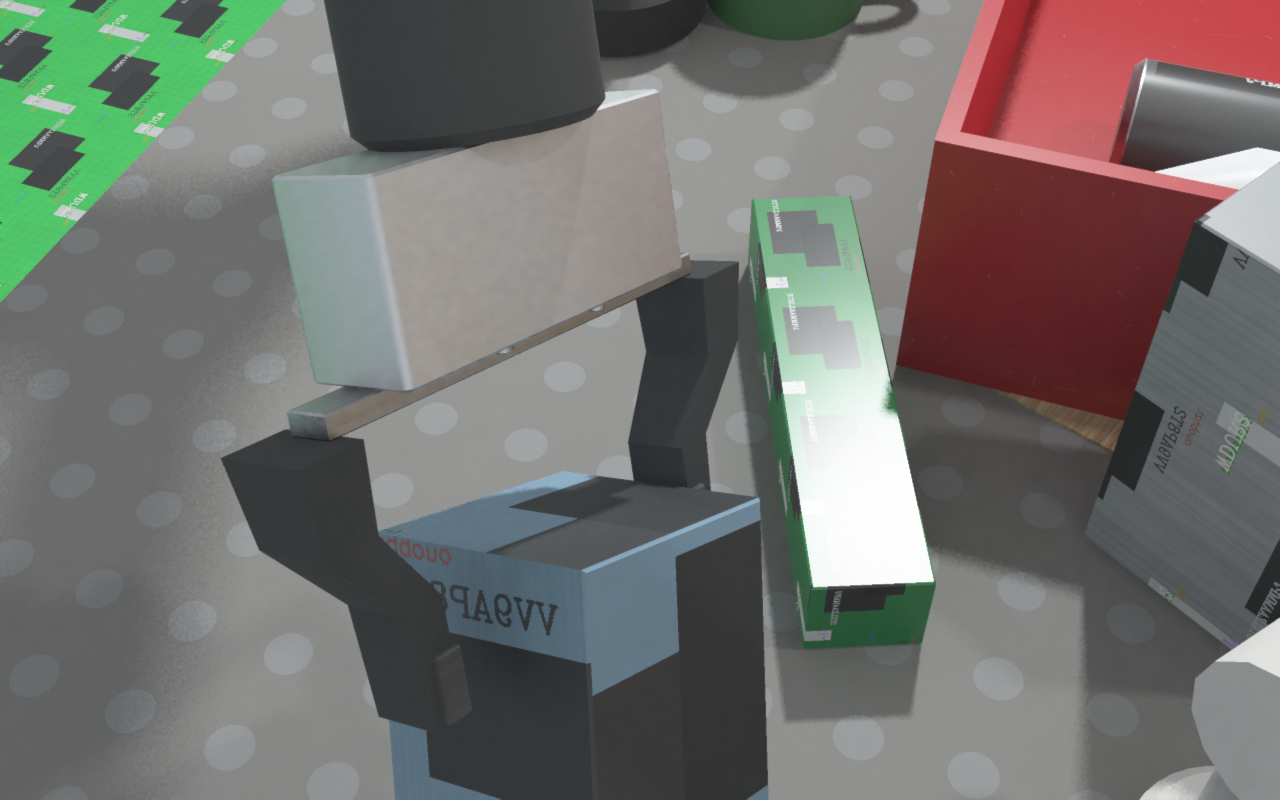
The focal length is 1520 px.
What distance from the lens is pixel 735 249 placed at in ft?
2.280

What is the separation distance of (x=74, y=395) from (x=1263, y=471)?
1.522 feet

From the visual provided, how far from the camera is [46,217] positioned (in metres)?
1.894

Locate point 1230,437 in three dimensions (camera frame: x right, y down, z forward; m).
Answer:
(0.193, 0.012, 0.496)

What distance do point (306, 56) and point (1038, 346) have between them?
1.365 ft

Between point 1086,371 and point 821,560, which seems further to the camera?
point 1086,371

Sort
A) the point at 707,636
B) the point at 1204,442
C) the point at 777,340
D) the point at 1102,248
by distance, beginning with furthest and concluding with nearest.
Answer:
the point at 777,340 > the point at 1102,248 > the point at 1204,442 > the point at 707,636

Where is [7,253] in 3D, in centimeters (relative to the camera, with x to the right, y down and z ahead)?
(-77.2, -17.9, 185.0)

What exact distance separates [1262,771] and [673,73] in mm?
499

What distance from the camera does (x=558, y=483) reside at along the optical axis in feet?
1.362

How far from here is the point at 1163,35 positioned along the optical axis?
0.797 metres

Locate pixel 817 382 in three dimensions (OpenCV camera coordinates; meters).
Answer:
(0.069, -0.007, 0.587)

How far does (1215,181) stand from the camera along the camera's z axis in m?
0.625

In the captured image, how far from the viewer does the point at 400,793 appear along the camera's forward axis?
0.384 metres

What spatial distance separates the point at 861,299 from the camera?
2.025 ft

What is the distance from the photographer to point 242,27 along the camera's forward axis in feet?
7.107

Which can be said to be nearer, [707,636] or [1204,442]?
[707,636]

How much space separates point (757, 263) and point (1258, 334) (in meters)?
0.233

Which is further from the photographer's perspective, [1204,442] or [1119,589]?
[1119,589]

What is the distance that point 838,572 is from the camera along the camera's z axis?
52.7 cm

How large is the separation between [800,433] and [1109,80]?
321 mm

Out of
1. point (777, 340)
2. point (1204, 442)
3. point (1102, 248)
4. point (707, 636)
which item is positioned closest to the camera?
point (707, 636)

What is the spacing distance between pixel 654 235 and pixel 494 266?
0.059 meters
